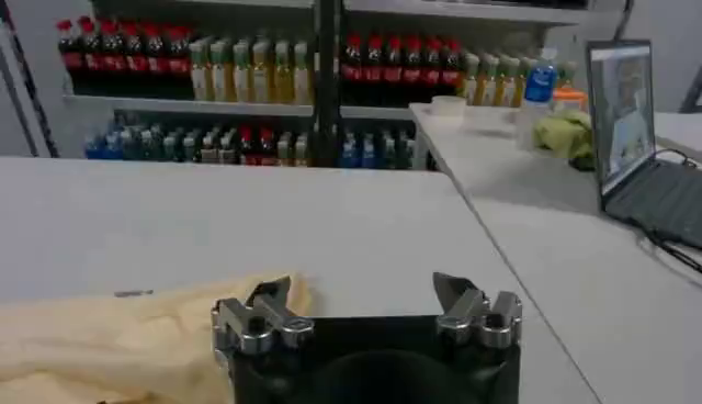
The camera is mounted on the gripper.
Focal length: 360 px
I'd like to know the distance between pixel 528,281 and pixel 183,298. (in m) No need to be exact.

Around 0.36 meters

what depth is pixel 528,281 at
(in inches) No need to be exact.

Around 16 inches

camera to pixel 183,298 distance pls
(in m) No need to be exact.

Around 0.34 meters

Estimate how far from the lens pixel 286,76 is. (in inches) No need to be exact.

Around 52 inches

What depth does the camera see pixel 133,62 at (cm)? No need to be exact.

Around 125 centimeters

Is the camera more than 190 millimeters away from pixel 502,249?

Yes

